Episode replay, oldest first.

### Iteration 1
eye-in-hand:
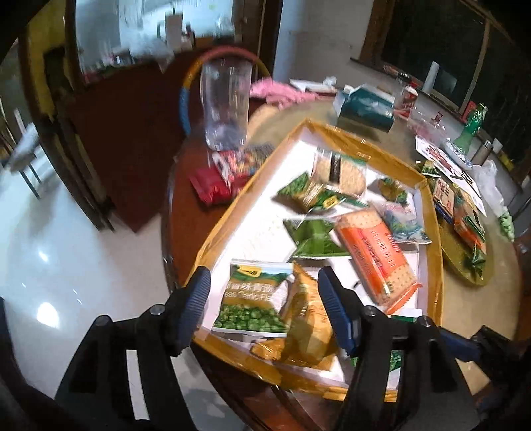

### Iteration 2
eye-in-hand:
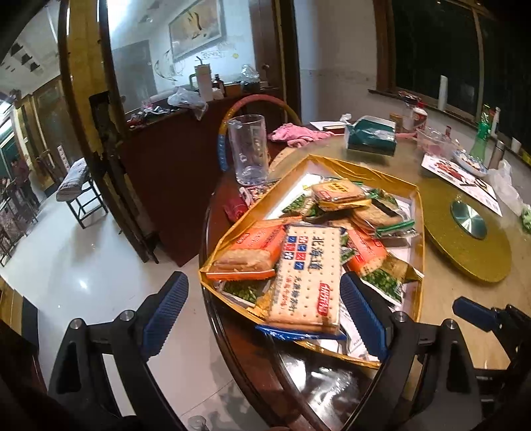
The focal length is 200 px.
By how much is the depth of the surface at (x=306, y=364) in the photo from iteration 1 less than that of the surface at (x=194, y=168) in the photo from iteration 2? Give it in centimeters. 104.3 cm
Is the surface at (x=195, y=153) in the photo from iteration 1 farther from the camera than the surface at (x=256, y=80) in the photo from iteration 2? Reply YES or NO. NO
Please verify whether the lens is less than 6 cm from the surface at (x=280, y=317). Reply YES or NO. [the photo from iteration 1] NO
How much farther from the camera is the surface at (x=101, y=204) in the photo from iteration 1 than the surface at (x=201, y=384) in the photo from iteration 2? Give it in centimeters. 21.4 cm
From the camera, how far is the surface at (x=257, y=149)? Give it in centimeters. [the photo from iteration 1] about 30.0 cm
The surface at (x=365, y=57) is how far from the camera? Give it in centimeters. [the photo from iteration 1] about 104.2 cm
